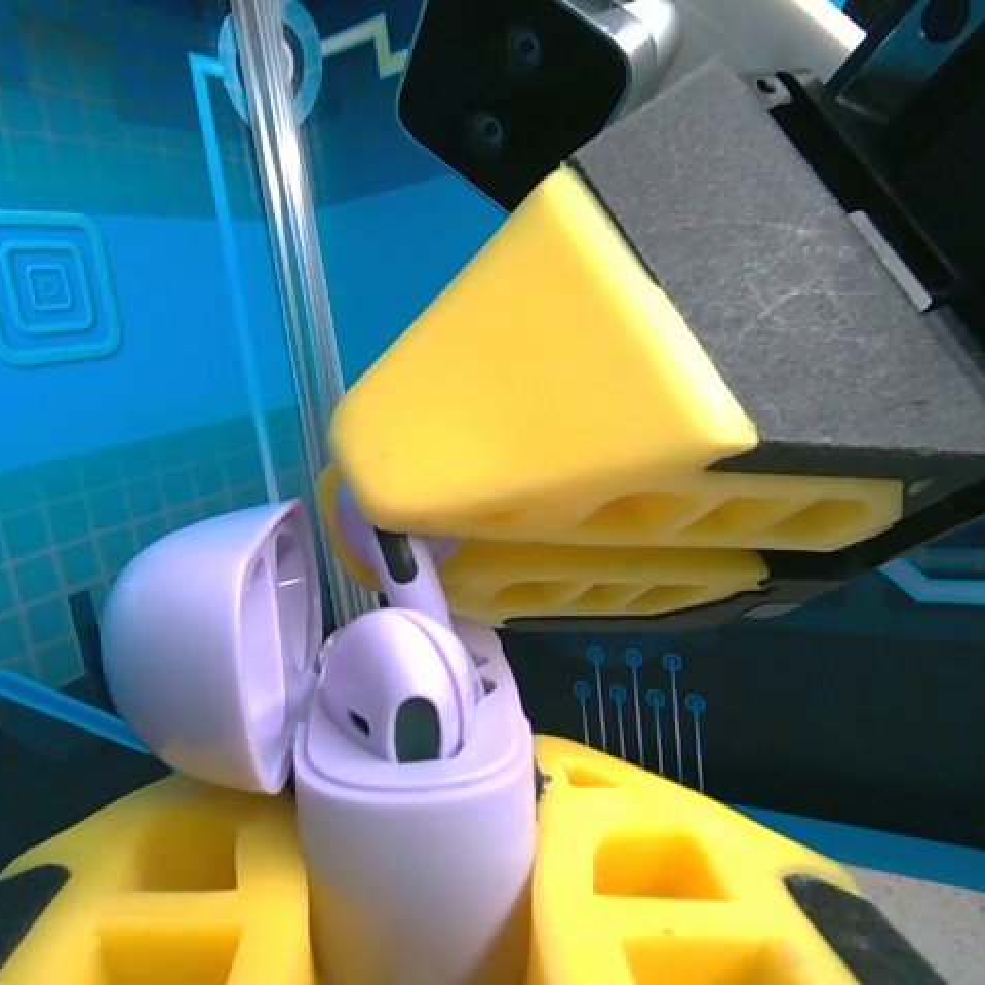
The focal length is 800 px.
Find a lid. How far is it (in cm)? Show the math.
Pixel: (214, 614)
Opposite edges: (203, 522), (223, 784)
Apparent size = sqrt((223 - 203)^2 + (784 - 522)^2) = 263 px
Real size ≈ 2.3 cm
Distance from the camera = focal length * real size / apparent size = 800 * 2.3 / 263 = 7.0 cm
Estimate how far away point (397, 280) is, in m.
0.792
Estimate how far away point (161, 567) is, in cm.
6.8
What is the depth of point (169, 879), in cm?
7.1
